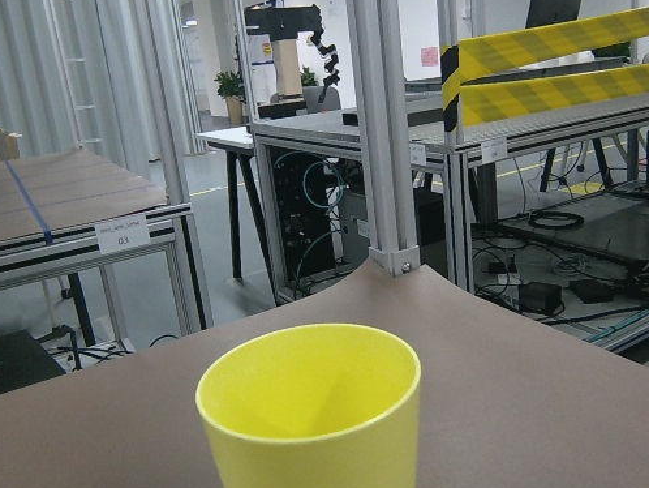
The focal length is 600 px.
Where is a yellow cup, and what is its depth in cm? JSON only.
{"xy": [309, 406], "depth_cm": 25.8}
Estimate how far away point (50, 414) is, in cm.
37.7
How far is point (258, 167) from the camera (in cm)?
237.1
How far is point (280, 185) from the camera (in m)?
2.455
